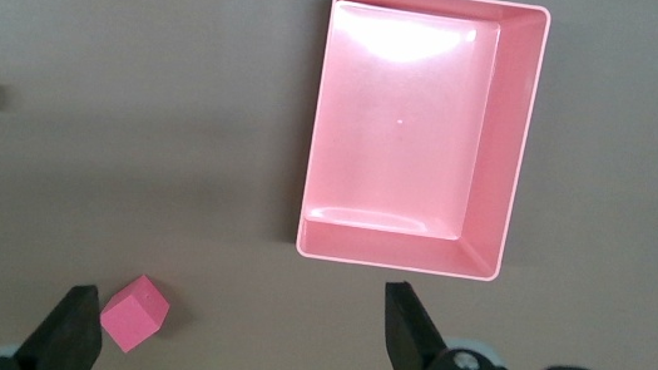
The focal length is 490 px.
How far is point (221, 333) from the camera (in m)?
0.69
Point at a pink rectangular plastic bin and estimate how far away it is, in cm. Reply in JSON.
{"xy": [431, 73], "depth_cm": 63.6}
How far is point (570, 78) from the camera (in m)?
0.63
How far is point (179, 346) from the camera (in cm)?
69.5
